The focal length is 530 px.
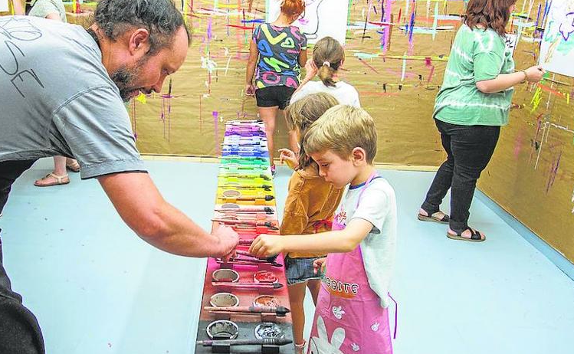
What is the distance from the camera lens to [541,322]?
265cm

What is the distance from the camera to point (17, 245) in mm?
2825

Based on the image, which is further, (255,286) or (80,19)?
(80,19)

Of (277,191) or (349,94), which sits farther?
(277,191)

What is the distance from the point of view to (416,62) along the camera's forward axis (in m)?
4.68

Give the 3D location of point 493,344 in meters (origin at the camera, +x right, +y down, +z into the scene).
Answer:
(0.88, 0.73, 2.42)

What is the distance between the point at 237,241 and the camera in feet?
4.78

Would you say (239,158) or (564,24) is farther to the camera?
(564,24)

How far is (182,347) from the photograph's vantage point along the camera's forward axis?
7.03 feet

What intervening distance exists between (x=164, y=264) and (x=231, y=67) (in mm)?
2229

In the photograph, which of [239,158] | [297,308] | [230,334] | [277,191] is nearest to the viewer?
[230,334]

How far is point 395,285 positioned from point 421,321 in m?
0.31

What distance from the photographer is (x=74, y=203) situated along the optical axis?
3.48 metres

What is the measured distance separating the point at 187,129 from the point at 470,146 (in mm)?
2322

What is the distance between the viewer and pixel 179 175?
425cm

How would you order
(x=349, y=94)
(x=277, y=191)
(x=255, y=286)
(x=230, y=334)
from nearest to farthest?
(x=230, y=334) < (x=255, y=286) < (x=349, y=94) < (x=277, y=191)

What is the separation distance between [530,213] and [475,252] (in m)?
0.55

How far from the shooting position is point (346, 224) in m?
1.55

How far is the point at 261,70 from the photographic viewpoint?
3.94 meters

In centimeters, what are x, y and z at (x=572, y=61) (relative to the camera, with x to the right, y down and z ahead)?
(155, -63, 322)

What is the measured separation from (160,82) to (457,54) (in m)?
2.47

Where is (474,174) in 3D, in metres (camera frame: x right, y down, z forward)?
(1.13, -0.01, 3.45)

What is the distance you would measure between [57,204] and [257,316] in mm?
2576
